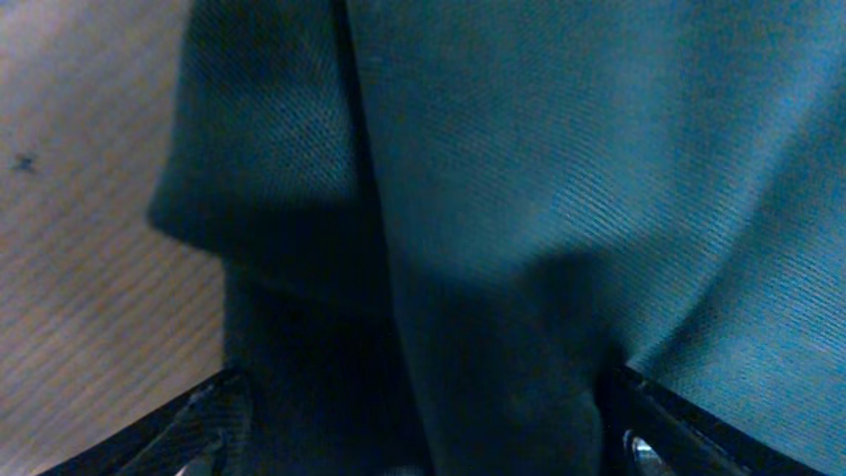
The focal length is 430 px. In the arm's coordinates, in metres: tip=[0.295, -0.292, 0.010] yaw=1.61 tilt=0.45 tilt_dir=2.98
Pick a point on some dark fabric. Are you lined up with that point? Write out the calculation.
Dark fabric: at (595, 143)
Spot straight below the gripper: (421, 386)
Gap right in the image: about 0.038 m
Gap up in the image: about 0.056 m
Image right, in the arm's axes = (cos(yaw), sin(yaw)) = (cos(1.61), sin(1.61)) = (-0.039, 0.999)
Image up, in the arm's axes = (-sin(yaw), cos(yaw)) = (-0.999, -0.039)
Move = gap right * image right + gap up * image up = 0.038 * (-0.039, 0.999) + 0.056 * (-0.999, -0.039) = (-0.057, 0.036) m
Target = tip + move = (0.295, -0.292) + (-0.057, 0.036) = (0.238, -0.256) m
Distance to move = sqrt((-0.057)^2 + 0.036^2) = 0.067 m
Lined up (within 0.02 m)? 0.067 >= 0.02, so no
